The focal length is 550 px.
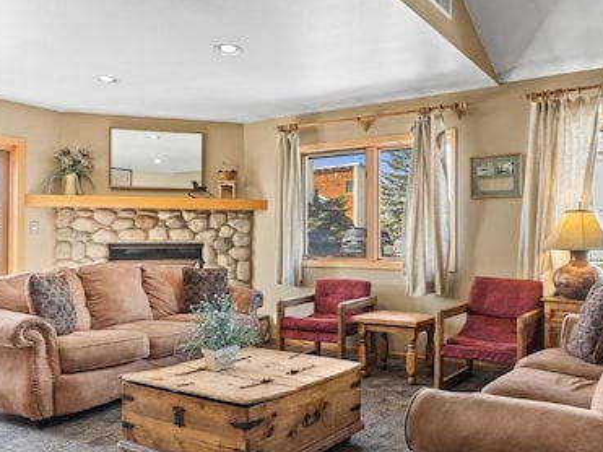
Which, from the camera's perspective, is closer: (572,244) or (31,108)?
(572,244)

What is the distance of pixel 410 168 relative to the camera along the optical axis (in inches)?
191

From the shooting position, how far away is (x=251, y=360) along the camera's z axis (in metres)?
3.24

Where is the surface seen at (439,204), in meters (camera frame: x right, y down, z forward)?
(1.21, -0.19, 4.65)

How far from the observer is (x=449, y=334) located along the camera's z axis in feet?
15.2

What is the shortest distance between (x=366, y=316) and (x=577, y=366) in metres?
2.09

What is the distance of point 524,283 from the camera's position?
13.4 ft

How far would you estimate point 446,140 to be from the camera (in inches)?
186

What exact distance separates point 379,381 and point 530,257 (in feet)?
5.07

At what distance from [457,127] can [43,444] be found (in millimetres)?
3758

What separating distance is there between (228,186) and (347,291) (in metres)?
1.89

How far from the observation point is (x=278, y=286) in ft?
19.6

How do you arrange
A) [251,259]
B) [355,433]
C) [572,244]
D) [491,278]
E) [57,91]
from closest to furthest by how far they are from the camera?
[355,433], [572,244], [491,278], [57,91], [251,259]

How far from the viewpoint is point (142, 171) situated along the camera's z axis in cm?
606

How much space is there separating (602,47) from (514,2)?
30.8 inches

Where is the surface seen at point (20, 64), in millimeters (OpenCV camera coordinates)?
(-2054, -1201, 4411)

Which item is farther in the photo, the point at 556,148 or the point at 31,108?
the point at 31,108

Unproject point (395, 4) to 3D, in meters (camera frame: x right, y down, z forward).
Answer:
(0.52, -1.22, 2.97)

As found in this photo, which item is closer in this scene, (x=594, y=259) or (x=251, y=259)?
(x=594, y=259)

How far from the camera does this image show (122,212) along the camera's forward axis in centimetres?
593

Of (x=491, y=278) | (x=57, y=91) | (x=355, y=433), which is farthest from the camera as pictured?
(x=57, y=91)

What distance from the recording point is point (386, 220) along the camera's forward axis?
529 centimetres

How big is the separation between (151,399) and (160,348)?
1423mm
